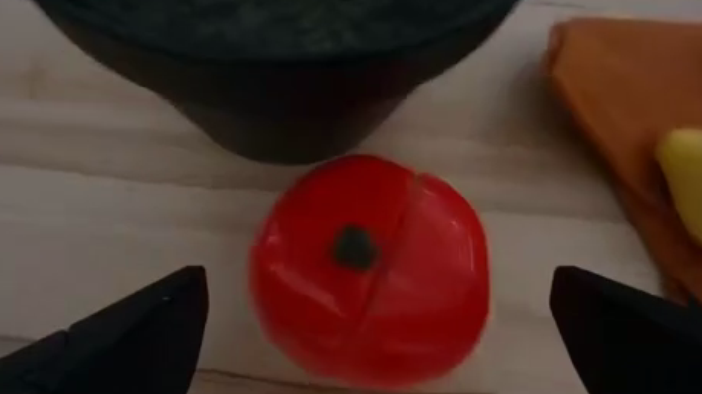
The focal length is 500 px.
the surface at (678,254) camera range ... 17 centimeters
the plant pot at (273,20) depth (from camera) ... 9 centimeters
farther one between the red tomato toy at (369,271) and the surface at (132,226) ... The surface at (132,226)
nearer of the surface at (441,185) and the surface at (176,209) ... The surface at (441,185)
the surface at (309,272) z-depth ... 11 centimeters
distant one of the surface at (580,345), the surface at (451,116) ... The surface at (451,116)
